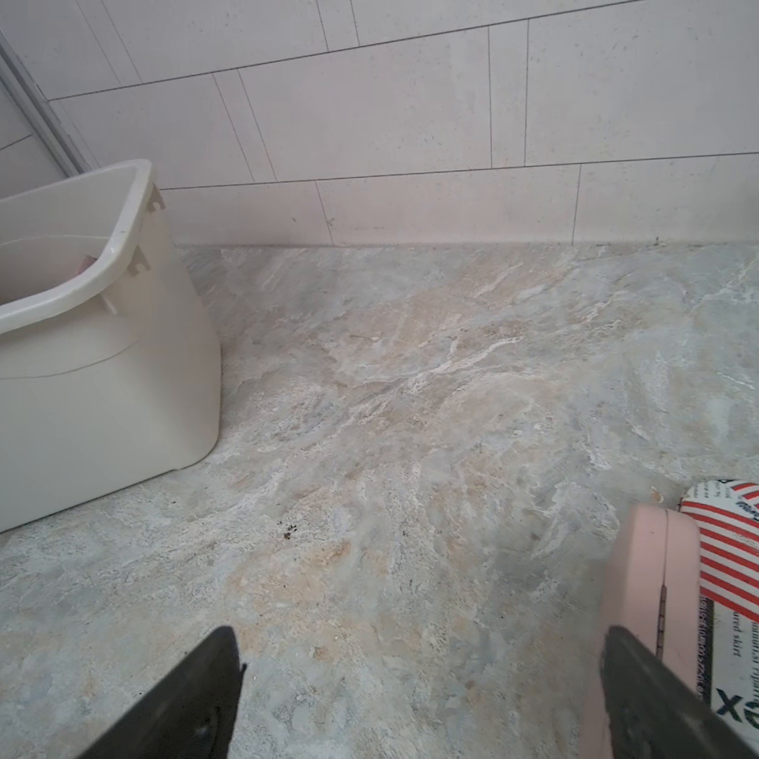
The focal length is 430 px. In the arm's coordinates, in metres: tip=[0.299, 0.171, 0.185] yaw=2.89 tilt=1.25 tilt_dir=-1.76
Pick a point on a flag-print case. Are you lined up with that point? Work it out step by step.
Flag-print case: at (758, 591)
Where the gripper would land if lowered vertically: below the image
Gap right in the image ≈ 0.148 m
Gap up in the image ≈ 0.059 m
Image right, in the arm's axes = (cos(yaw), sin(yaw)) = (cos(2.89), sin(2.89)) = (-0.969, 0.249)
Image up, in the arm's axes = (-sin(yaw), cos(yaw)) = (-0.249, -0.969)
Move = gap right × image right + gap up × image up = 0.148 × (-0.969, 0.249) + 0.059 × (-0.249, -0.969) = (-0.158, -0.020) m
Target = tip + move = (0.299, 0.171) + (-0.158, -0.020) = (0.141, 0.151) m
Length of the move = √((-0.158)² + (-0.020)²) = 0.159 m
Lined up (within 0.02 m)? 0.159 ≥ 0.02, so no
